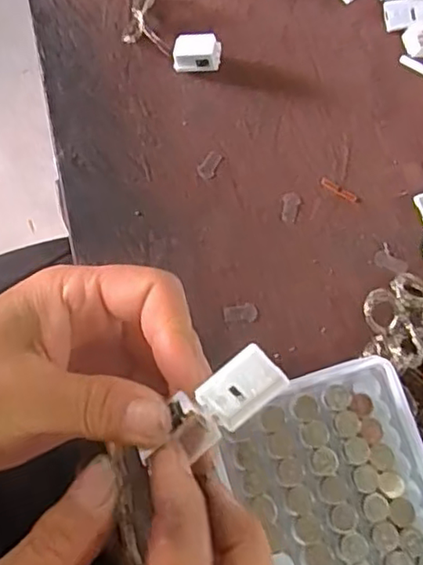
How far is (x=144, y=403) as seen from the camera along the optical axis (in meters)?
0.212

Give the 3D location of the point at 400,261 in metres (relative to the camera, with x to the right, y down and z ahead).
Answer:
(0.105, -0.013, 0.345)

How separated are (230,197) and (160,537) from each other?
0.204 metres

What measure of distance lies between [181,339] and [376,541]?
0.445 feet

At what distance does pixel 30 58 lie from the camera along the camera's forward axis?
3.685ft

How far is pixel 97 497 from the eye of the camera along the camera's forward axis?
0.673 feet

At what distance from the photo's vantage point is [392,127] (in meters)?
0.365

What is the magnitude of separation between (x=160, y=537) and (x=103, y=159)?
0.720 ft

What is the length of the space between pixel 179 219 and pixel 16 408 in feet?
0.526

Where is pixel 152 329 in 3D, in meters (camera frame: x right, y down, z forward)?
(-0.021, 0.016, 0.222)

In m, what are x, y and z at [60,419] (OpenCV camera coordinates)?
(-0.051, 0.046, 0.212)

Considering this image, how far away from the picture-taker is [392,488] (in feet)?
0.940

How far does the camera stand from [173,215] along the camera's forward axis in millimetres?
343

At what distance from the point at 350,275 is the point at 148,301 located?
15.6cm

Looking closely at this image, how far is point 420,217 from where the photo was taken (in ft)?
1.151

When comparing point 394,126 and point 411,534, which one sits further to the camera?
point 394,126

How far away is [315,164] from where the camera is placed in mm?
357

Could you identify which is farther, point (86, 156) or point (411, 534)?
point (86, 156)

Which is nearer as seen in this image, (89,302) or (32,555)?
(32,555)

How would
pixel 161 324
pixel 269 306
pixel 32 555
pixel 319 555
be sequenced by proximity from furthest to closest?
pixel 269 306, pixel 319 555, pixel 161 324, pixel 32 555

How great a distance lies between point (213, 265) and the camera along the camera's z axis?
338 millimetres

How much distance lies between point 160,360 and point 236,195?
154mm

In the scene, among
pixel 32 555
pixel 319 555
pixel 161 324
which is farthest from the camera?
pixel 319 555
